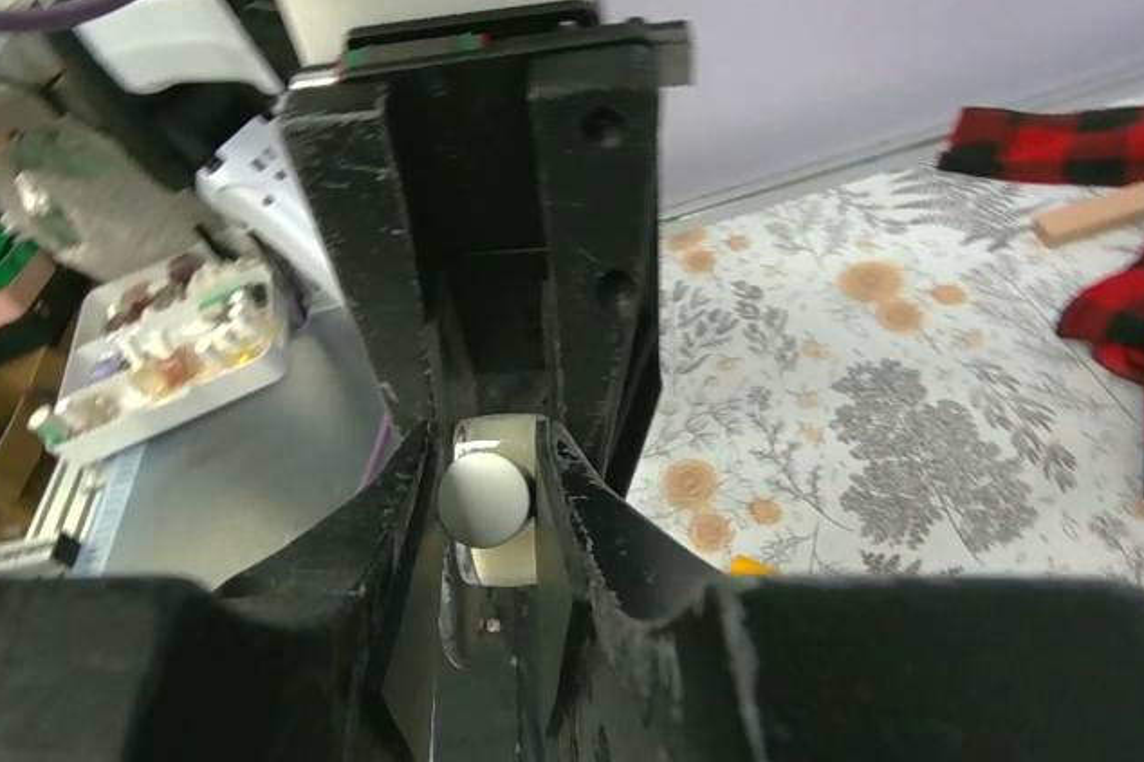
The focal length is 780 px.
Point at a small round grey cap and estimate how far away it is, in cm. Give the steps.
Pixel: (482, 486)
Endpoints: (485, 452), (485, 548)
Size in pixels = 548 - 452 = 96 px
Actual size ~ 1.7 cm
Distance from the camera = focal length * actual size / size in pixels = 780 * 1.7 / 96 = 13.8 cm
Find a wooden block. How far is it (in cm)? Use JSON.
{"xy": [1083, 219], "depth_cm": 55.8}
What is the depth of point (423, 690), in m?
0.080
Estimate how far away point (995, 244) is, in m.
0.587
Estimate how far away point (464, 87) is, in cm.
14.7
